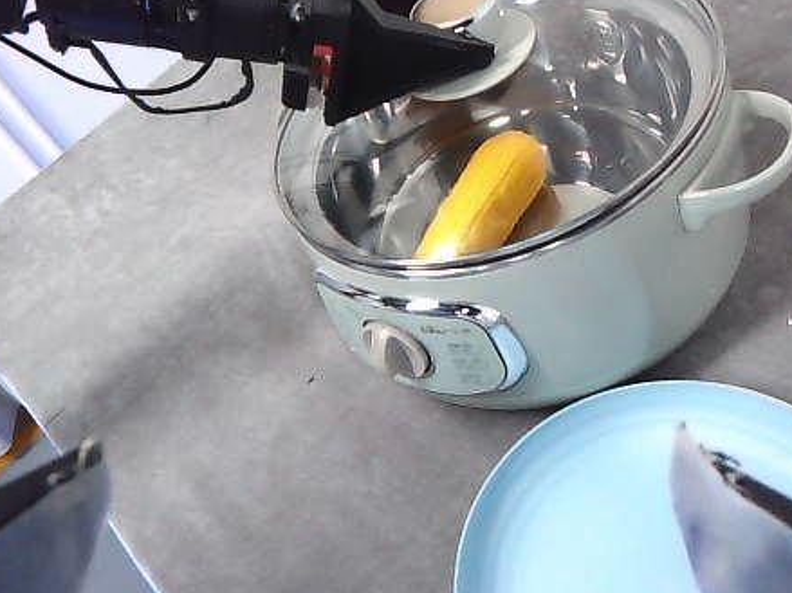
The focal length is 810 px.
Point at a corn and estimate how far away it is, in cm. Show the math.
Position in the image: (504, 173)
Opposite edges: (455, 185), (514, 222)
Span in pixels = √((514 - 455)² + (222 - 185)²) = 70 px
True span ≈ 4.1 cm
Distance = focal length · true span / span in pixels = 810 · 4.1 / 70 = 47.4 cm
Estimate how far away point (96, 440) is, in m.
0.574
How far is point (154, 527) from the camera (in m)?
0.508
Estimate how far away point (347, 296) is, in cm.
41.0
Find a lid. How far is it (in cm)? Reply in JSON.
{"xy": [617, 85], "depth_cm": 47.4}
